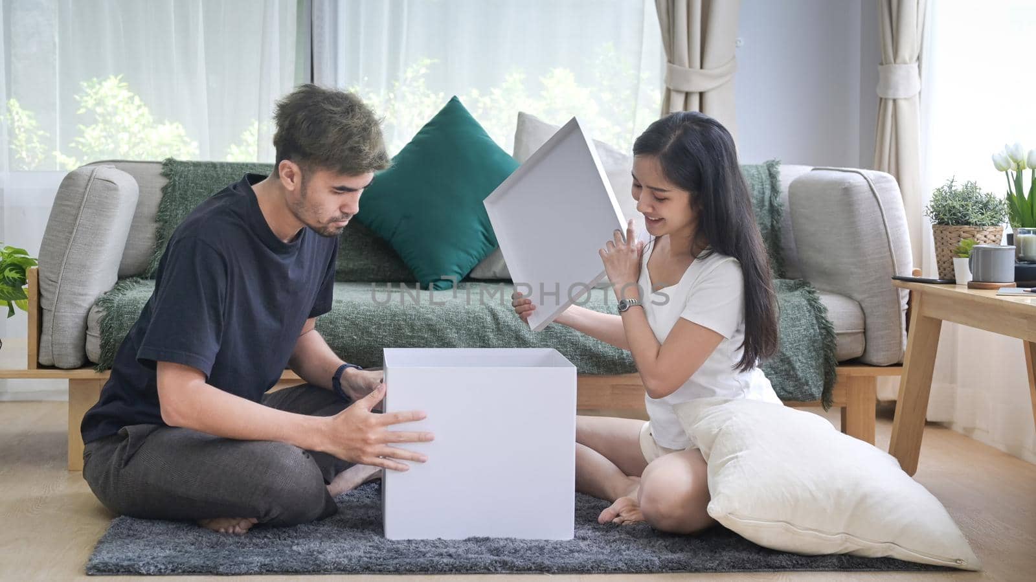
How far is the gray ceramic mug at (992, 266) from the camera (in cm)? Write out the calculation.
Edge pixels: (968, 263), (1015, 263)
Real size ≈ 9.8 cm
Size in pixels = 1015 - 968 = 47 px
Focal length ≈ 910 px
Distance = focal length × real size / size in pixels = 910 × 9.8 / 47 = 189.7 cm
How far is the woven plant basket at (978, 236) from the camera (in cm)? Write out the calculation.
Edge pixels: (932, 237), (1003, 237)
Real size ≈ 16.6 cm
Size in pixels = 1003 - 932 = 71 px
Distance = focal length × real size / size in pixels = 910 × 16.6 / 71 = 212.8 cm
